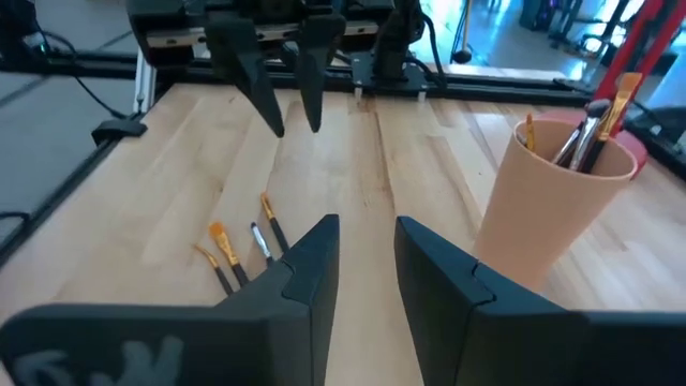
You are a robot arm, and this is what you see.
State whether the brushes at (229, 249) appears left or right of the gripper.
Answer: Left for the brushes at (229, 249).
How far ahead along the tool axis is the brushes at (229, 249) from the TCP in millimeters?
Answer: Around 173 mm to go.
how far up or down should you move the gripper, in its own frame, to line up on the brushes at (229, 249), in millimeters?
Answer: You'd move 97 mm down.
